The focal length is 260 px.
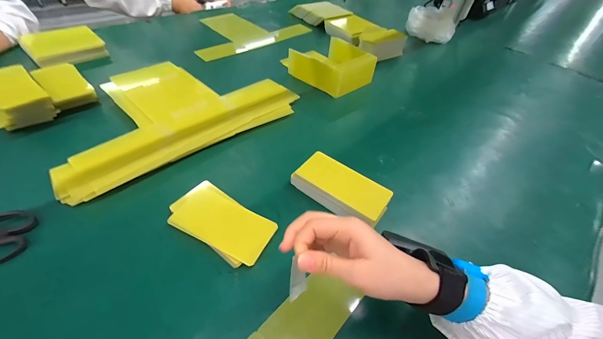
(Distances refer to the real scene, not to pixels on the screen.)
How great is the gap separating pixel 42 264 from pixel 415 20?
1.154 meters

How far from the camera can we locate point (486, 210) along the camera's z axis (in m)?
0.447

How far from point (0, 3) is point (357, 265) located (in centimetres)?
101.0

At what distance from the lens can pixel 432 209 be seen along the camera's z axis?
44.2 centimetres

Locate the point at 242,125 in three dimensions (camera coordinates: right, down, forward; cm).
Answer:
(-11.5, -8.6, 51.4)

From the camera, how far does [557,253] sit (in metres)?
0.393

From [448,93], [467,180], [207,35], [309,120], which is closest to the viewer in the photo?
[467,180]

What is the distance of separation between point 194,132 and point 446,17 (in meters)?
0.910

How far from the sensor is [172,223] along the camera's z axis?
357 mm

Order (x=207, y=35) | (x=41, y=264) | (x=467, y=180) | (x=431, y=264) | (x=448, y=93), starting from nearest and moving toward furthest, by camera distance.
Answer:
1. (x=431, y=264)
2. (x=41, y=264)
3. (x=467, y=180)
4. (x=448, y=93)
5. (x=207, y=35)

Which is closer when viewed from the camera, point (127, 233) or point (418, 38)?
point (127, 233)

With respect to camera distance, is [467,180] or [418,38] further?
[418,38]

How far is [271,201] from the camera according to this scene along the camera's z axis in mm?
425

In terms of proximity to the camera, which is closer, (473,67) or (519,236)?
(519,236)

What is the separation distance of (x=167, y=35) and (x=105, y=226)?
940 millimetres

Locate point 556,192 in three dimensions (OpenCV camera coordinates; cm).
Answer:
(46.2, 4.1, 47.9)

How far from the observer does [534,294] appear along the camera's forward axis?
0.735 feet

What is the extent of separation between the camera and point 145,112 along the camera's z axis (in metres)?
0.500

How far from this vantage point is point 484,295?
0.236 metres

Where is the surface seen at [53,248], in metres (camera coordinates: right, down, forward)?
(-0.318, 0.102, 0.339)

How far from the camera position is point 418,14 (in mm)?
946

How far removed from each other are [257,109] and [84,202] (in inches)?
12.67

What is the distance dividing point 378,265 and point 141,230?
12.93 inches
